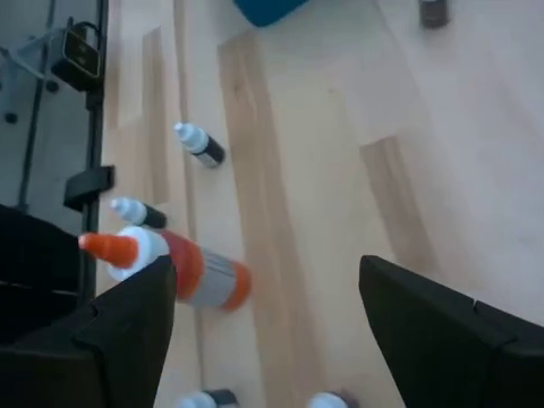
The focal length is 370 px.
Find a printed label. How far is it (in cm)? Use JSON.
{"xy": [215, 288], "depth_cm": 20.6}
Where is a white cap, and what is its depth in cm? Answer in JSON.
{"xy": [193, 136], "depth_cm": 25.6}
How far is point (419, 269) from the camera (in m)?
0.194
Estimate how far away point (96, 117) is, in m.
0.386
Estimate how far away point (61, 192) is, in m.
1.783
